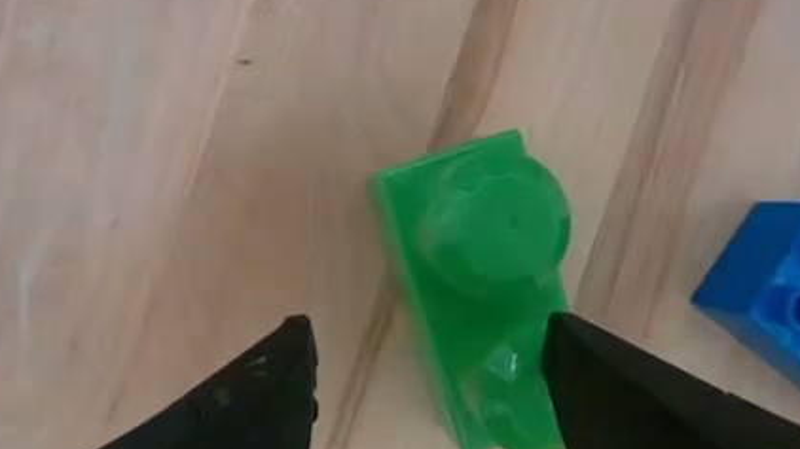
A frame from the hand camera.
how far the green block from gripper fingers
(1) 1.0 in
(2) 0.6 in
(1)

